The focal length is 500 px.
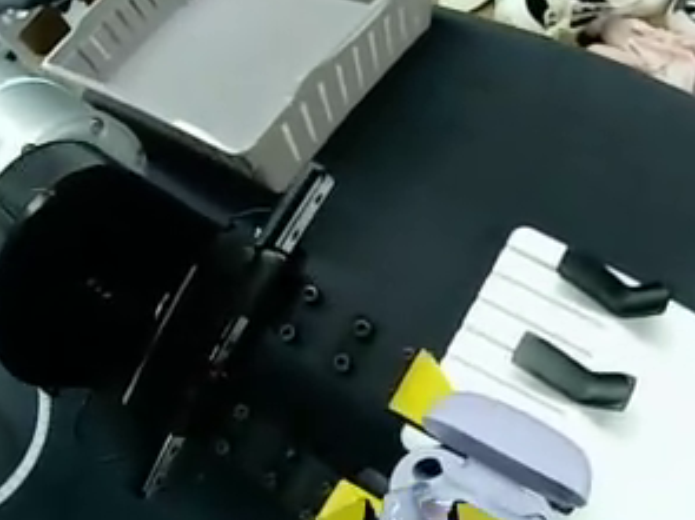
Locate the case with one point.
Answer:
[502,445]

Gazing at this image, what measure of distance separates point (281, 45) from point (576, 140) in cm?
28.5

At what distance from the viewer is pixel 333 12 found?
1.491ft

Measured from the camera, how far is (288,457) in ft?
0.474

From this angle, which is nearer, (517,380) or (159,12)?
(517,380)

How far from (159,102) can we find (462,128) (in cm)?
30.2

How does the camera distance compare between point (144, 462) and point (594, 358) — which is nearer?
point (144, 462)

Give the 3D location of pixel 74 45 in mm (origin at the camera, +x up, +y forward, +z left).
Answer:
(241, 453, 305)

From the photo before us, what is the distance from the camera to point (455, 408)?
0.118 meters

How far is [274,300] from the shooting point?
0.160 metres

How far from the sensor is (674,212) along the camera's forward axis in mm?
295

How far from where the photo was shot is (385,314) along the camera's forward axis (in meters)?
0.316

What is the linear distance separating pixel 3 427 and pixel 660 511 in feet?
1.721

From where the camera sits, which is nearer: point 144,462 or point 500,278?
point 144,462

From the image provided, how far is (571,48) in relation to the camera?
376 millimetres

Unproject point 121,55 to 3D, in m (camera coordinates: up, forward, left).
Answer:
(0.243, 0.505, 0.268)

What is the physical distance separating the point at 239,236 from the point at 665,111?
351mm

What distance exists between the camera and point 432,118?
37.2 centimetres
